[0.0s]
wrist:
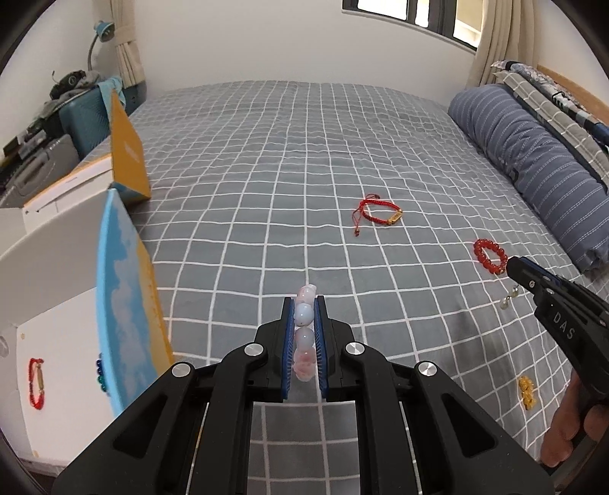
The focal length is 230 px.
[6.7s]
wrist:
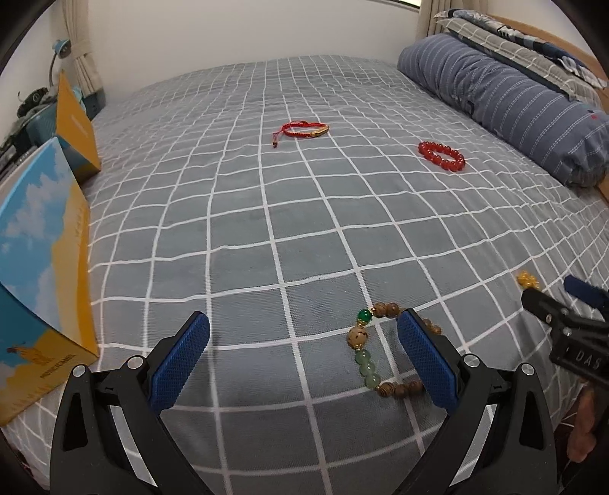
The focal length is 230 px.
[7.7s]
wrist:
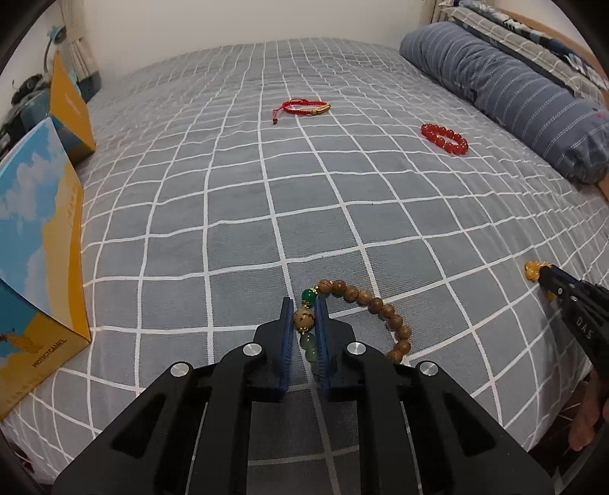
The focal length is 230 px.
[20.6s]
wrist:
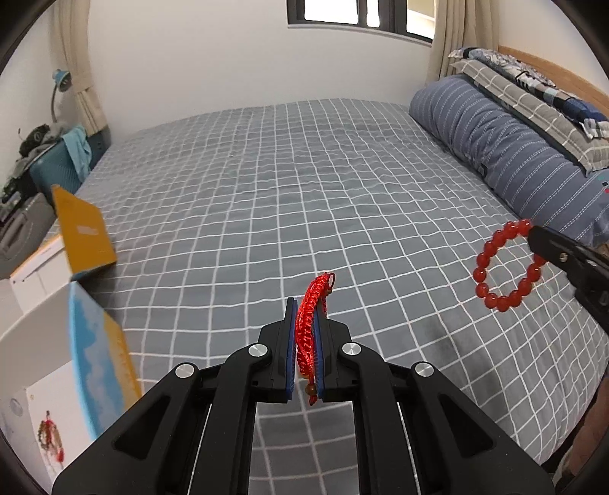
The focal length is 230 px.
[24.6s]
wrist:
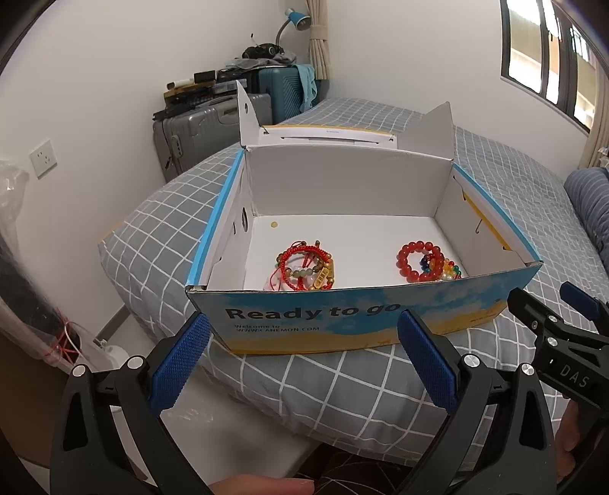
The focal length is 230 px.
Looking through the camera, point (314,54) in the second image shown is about 80.5cm away.
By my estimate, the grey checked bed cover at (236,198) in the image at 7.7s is 16.9cm from the camera.
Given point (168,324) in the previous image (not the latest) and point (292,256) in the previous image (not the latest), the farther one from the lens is point (292,256) in the previous image (not the latest).
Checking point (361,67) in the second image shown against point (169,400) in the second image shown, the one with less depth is point (169,400) in the second image shown.
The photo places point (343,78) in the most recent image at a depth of 106.3cm.
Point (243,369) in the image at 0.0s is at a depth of 6.4cm.
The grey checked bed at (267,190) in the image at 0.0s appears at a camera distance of 37.1cm.
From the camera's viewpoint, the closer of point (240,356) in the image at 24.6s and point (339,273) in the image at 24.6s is point (240,356) in the image at 24.6s.
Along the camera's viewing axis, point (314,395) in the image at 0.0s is 17.5cm out.
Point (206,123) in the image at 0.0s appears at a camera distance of 62.6cm.
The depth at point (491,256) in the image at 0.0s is 29.3cm.
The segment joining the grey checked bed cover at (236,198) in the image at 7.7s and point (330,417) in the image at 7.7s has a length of 15.5cm.
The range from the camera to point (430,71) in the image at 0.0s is 74.1cm.
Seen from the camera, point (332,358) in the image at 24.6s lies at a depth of 21.6cm.
